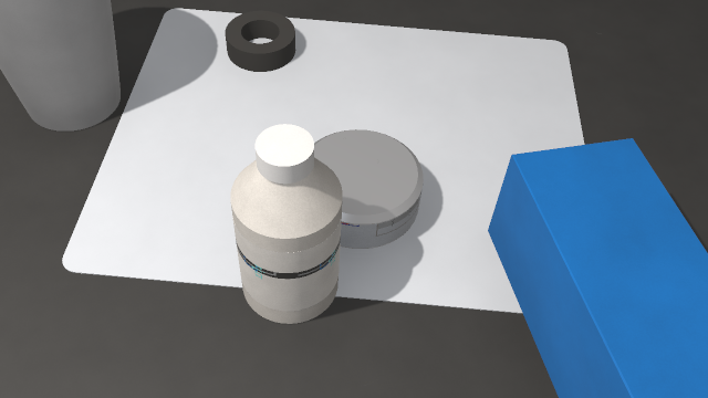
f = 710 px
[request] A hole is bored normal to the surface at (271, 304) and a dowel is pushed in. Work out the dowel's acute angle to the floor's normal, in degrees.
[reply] about 90 degrees
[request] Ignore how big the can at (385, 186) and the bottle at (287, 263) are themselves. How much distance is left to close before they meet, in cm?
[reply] about 0.7 centimetres
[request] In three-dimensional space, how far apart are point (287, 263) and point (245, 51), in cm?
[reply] about 24.7 centimetres
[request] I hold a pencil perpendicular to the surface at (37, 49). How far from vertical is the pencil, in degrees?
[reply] about 84 degrees
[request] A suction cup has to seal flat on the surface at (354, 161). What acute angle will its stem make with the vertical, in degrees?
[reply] about 0 degrees
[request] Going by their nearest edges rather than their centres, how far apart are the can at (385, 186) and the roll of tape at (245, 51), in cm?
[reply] about 11.4 centimetres
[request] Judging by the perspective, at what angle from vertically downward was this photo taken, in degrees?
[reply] about 40 degrees
